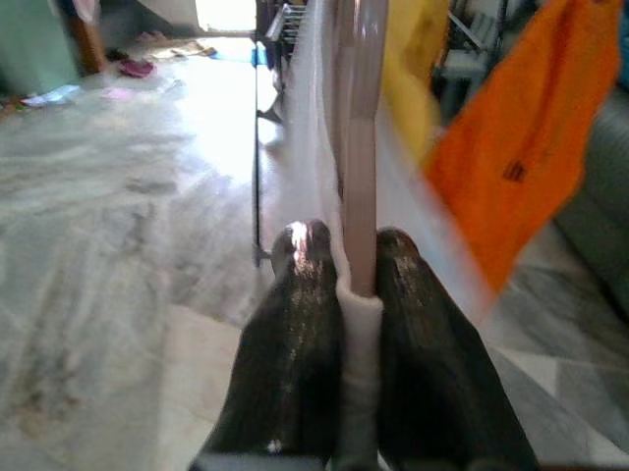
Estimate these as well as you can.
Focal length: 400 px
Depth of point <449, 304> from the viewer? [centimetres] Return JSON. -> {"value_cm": 6.4}
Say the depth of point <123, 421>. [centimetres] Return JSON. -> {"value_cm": 78.5}
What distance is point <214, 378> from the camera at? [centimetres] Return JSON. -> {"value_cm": 84.4}
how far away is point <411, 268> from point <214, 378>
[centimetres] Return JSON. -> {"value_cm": 86.5}
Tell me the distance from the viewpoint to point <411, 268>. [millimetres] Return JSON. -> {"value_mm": 69}
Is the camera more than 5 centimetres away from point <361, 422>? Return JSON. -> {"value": true}
